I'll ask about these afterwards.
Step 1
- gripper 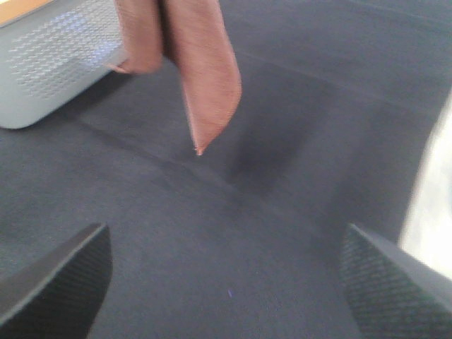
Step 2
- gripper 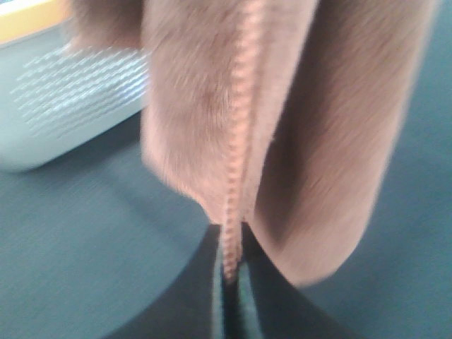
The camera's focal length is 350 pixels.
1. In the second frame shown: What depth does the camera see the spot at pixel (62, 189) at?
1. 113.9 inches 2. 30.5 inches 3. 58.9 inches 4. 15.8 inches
4
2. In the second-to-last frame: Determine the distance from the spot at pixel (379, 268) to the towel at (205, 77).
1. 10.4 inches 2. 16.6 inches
1
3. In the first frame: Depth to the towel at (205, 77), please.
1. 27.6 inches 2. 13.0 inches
2
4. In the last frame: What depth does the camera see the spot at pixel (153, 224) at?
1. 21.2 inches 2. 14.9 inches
2
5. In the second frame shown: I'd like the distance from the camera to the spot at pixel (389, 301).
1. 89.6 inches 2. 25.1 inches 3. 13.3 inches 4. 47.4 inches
3
